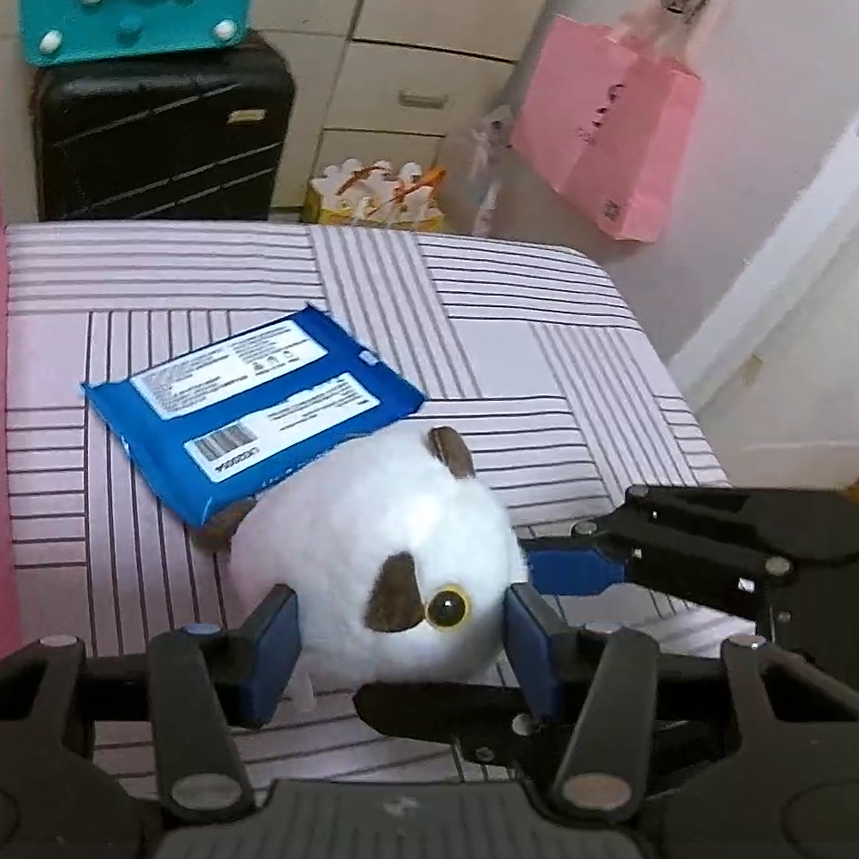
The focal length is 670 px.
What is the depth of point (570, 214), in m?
1.049
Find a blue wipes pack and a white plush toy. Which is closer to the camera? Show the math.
Blue wipes pack: pixel (217, 423), depth ≈ 27.1 cm
White plush toy: pixel (400, 555), depth ≈ 14.5 cm
Comparison: 14.5 < 27.1
Closer to the camera: white plush toy
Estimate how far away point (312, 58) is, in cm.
99.1
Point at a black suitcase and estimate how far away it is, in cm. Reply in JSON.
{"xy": [182, 133], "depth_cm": 78.7}
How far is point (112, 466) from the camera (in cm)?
26.6
